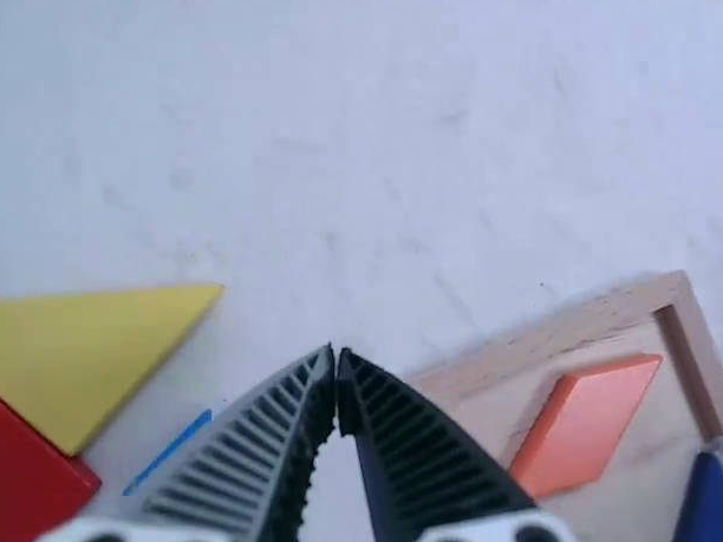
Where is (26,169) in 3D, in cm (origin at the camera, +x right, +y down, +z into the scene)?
(-11.3, -3.4, 18.1)

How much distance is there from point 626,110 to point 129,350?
19.6 centimetres

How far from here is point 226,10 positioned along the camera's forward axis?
0.639 feet

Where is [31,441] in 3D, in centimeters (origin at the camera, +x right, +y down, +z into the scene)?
(-9.9, 5.1, 16.1)

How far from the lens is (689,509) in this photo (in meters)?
0.182

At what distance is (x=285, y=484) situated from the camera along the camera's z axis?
88 mm

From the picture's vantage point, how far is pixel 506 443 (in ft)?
0.597

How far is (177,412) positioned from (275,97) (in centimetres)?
11.4

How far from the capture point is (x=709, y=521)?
0.178 m

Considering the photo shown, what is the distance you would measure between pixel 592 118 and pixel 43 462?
219mm

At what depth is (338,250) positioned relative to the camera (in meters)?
0.187

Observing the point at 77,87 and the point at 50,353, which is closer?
the point at 50,353

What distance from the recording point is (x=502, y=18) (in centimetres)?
20.3

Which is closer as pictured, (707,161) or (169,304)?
(169,304)

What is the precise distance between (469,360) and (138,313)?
10.9 cm

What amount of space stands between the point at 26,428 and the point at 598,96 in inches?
8.86

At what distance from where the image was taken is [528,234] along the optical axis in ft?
0.635

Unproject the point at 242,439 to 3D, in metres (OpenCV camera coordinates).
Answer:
(-0.021, 0.029, 0.093)

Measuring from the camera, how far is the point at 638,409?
18.8 centimetres

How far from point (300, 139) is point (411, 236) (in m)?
0.053
